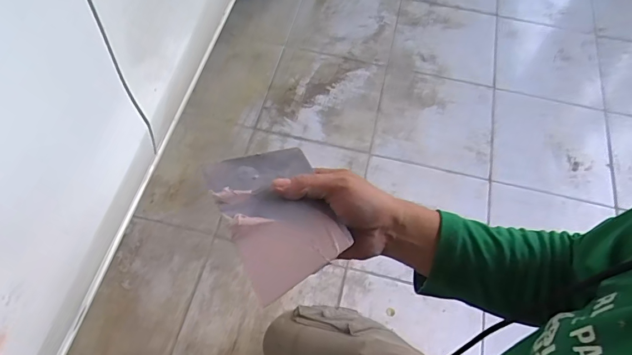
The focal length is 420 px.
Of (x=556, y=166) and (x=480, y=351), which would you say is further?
(x=556, y=166)

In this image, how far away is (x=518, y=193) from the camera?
1.027 meters

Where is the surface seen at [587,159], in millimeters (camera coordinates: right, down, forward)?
(689, -46, 1074)

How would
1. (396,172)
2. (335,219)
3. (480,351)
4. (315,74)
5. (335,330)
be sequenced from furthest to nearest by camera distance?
(315,74) > (396,172) > (480,351) > (335,330) > (335,219)

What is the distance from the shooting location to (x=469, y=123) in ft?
3.656

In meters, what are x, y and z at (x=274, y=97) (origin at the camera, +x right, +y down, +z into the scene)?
(-0.113, -0.215, 1.141)

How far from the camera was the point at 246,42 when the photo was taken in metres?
1.220

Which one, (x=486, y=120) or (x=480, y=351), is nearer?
(x=480, y=351)

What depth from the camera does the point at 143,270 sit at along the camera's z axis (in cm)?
91.4

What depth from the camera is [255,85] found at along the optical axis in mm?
1156

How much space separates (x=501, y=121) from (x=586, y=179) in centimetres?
24.6

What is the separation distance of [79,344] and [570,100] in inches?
52.64

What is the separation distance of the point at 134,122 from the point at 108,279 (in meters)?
0.503

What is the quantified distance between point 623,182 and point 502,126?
314 millimetres

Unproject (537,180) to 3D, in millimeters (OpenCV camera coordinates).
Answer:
(545, 8, 1038)

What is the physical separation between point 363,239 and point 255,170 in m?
0.124

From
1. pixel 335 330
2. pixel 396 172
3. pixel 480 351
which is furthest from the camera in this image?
pixel 396 172

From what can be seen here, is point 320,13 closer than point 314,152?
No

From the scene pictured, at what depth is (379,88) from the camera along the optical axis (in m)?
1.168

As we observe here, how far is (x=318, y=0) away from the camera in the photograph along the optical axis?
1327mm

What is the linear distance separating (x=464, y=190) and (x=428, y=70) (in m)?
0.378

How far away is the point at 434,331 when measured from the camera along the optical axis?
0.868 m

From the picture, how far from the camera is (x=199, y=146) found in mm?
1093
